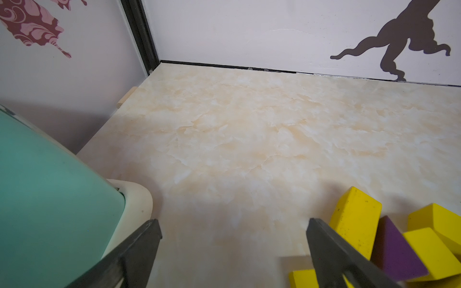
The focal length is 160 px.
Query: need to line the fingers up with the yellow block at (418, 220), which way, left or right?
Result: Right
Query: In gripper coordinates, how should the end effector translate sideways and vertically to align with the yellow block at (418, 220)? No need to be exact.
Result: Right: 195 mm, down: 61 mm
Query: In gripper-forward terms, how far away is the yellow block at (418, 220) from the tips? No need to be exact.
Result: 51 mm
